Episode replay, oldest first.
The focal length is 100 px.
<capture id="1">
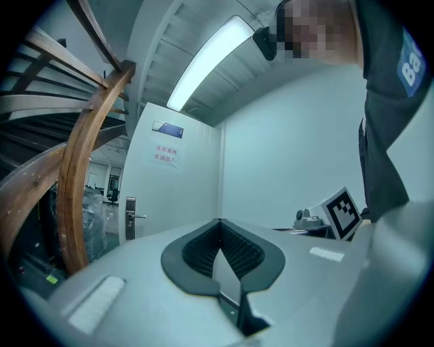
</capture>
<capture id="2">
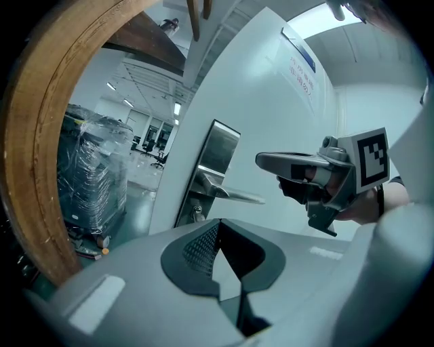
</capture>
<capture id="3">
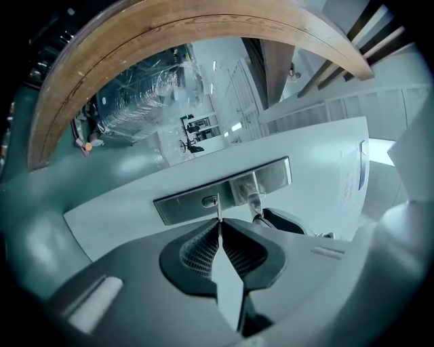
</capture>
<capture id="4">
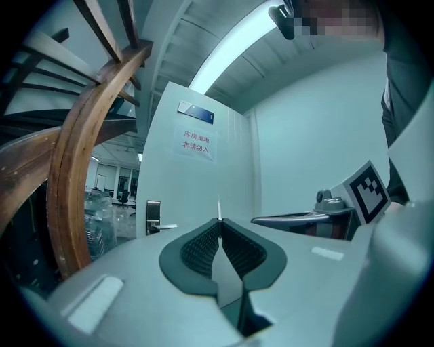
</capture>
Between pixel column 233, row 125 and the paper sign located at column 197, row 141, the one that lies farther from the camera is pixel column 233, row 125.
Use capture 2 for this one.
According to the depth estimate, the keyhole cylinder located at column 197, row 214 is 21.4cm from the camera.
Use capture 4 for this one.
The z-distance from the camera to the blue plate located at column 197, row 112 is 69.3cm.
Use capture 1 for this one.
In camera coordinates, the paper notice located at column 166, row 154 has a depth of 81.6cm.
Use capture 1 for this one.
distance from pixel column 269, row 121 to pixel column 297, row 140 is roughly 30.3cm
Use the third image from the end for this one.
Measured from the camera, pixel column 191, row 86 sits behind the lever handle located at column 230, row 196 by 156.6cm.
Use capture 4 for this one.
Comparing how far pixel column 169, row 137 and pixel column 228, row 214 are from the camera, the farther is pixel column 228, row 214.
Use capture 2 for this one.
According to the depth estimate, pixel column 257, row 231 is 7.8cm from the camera.
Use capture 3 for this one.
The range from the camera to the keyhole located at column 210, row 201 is 20.9cm.
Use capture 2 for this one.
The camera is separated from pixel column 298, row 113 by 27.9cm.
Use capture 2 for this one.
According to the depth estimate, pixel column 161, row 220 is 20.3cm from the camera.
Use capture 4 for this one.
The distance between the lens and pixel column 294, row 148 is 67.0cm.
